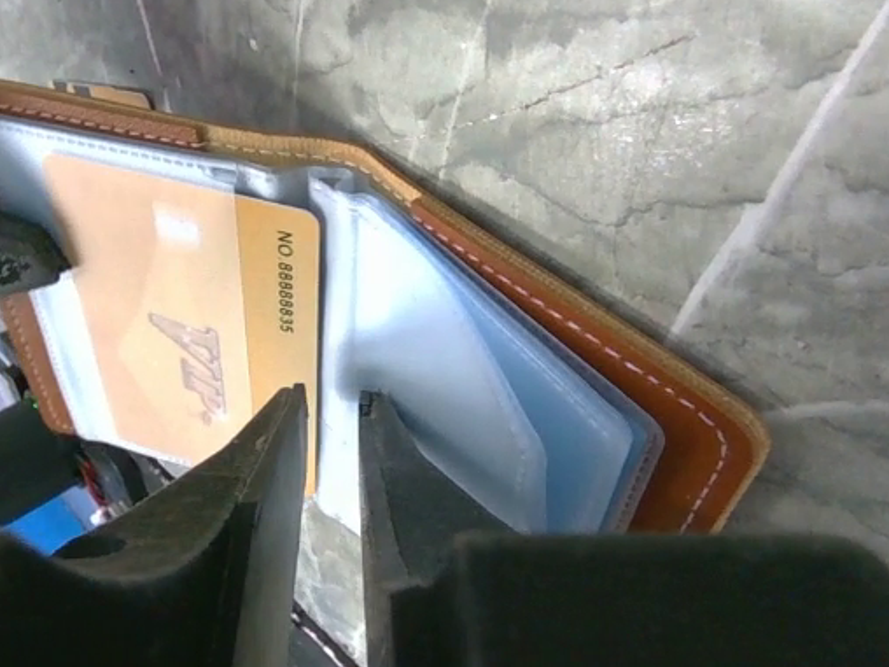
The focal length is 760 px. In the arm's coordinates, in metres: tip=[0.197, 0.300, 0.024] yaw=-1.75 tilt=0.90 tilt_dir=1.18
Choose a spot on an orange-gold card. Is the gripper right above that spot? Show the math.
Orange-gold card: at (195, 258)
Spot straight below the gripper: (337, 399)
Offset right in the image ≈ -0.026 m
Offset up in the image ≈ 0.026 m
Image right, in the arm's axes = (cos(yaw), sin(yaw)) = (cos(-1.75), sin(-1.75)) = (-0.178, -0.984)
Image up, in the arm's axes = (-sin(yaw), cos(yaw)) = (0.984, -0.178)
Move = offset right × image right + offset up × image up = -0.026 × (-0.178, -0.984) + 0.026 × (0.984, -0.178) = (0.030, 0.021) m
Goal = tip + move = (0.197, 0.300) + (0.030, 0.021) = (0.227, 0.321) m
Length of the move = √(0.030² + 0.021²) = 0.037 m
Lined up (within 0.02 m)? 0.037 ≥ 0.02, so no
